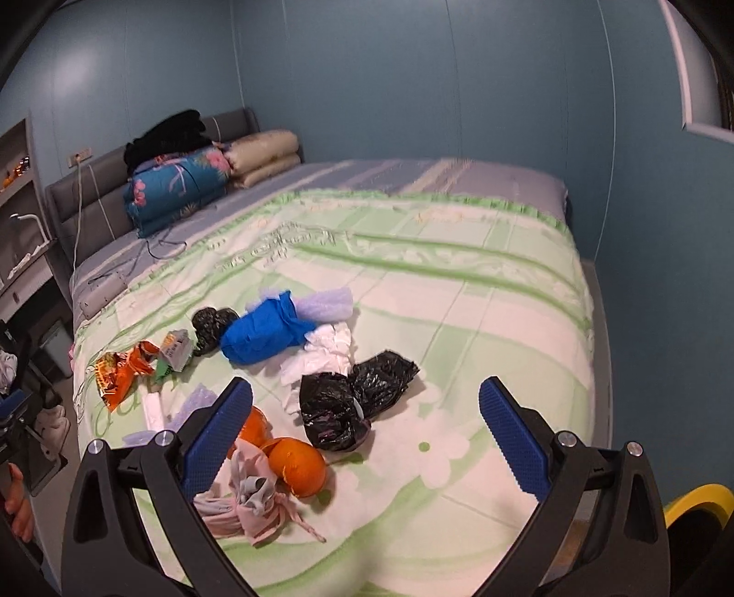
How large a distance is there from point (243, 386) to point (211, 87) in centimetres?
265.1

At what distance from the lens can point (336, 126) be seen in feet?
5.447

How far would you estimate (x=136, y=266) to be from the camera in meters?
0.839

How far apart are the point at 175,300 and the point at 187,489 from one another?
0.566 metres

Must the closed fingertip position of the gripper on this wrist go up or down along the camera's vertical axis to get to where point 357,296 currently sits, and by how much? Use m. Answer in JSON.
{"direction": "up", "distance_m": 0.039}

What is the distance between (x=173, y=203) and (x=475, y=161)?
5.311 ft

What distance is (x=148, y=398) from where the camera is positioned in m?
0.222

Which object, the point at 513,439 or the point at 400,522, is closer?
the point at 513,439

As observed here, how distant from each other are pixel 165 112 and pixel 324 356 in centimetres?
234.1

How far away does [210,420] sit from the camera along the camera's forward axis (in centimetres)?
7.9

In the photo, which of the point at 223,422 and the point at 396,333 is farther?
the point at 396,333

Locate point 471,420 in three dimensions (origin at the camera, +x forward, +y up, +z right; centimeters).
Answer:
(21.3, -10.5, 9.0)

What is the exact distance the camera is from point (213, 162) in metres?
1.278

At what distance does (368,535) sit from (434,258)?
1.292ft

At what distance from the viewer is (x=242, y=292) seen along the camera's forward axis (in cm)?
47.6

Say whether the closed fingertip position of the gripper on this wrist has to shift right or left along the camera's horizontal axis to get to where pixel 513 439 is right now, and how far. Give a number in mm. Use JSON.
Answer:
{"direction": "right", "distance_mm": 50}

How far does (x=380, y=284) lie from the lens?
42.3 centimetres

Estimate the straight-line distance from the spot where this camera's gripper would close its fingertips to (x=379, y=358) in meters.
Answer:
0.142

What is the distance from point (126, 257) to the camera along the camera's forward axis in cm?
96.0

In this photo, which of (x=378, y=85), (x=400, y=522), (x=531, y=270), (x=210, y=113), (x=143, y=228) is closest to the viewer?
(x=400, y=522)

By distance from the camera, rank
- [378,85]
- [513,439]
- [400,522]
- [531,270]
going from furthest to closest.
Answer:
[378,85], [531,270], [400,522], [513,439]

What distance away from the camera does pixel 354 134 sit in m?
1.631

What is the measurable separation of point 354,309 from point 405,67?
1.569m

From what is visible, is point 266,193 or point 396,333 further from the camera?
point 266,193

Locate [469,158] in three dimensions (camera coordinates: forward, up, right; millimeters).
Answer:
(1351, 776, 573)

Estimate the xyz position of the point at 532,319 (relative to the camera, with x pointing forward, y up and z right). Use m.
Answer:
(0.294, -0.025, 0.198)

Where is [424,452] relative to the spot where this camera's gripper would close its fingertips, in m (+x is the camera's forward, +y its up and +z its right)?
(0.071, -0.088, 0.045)
